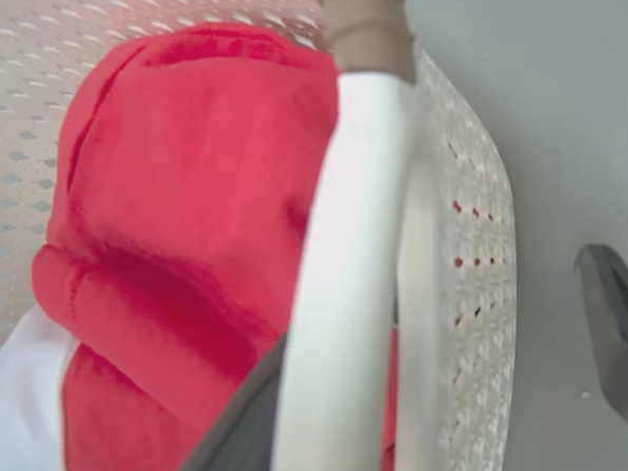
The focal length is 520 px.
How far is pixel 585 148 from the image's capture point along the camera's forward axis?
0.569 ft

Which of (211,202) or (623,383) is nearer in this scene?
(623,383)

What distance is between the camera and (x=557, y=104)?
0.180m

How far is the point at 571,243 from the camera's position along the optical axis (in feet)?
0.573

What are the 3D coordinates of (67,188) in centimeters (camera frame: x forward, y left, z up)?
(19.2, 7.7, 1.5)

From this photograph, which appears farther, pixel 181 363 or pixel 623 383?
pixel 181 363

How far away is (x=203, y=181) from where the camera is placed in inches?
6.35

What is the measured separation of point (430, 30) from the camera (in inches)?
8.40

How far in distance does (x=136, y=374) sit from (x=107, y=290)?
0.027 meters

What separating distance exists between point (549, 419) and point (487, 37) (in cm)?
15.1

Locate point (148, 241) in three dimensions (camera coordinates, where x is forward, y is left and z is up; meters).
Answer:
(0.174, 0.048, -0.002)

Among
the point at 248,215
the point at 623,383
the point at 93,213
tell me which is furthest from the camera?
the point at 93,213

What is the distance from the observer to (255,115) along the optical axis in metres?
0.152

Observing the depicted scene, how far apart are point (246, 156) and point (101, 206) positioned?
57 millimetres

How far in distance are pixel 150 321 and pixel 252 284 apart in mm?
34

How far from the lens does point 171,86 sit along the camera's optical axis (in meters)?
0.168

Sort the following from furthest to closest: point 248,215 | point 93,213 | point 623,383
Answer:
point 93,213, point 248,215, point 623,383

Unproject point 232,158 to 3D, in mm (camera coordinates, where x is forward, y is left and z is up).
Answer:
(156, 22, 22)

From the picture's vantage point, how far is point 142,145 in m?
0.173

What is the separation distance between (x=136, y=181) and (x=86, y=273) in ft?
0.111

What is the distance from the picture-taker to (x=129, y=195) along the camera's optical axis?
17.6cm

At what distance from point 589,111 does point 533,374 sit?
10.1cm
